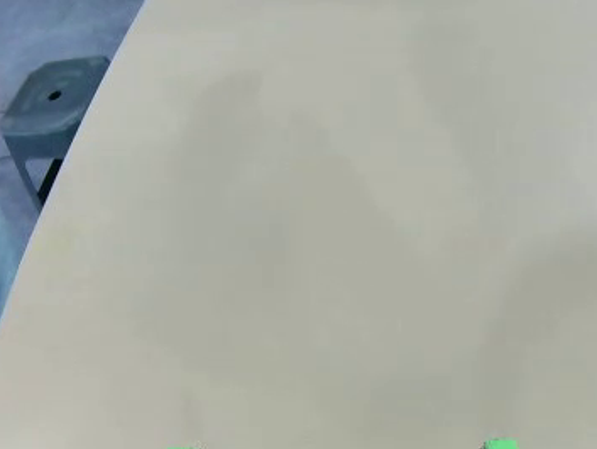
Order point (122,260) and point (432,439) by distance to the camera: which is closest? Point (432,439).
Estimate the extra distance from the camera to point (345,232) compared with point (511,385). 9 cm.
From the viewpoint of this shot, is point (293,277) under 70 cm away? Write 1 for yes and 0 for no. 1
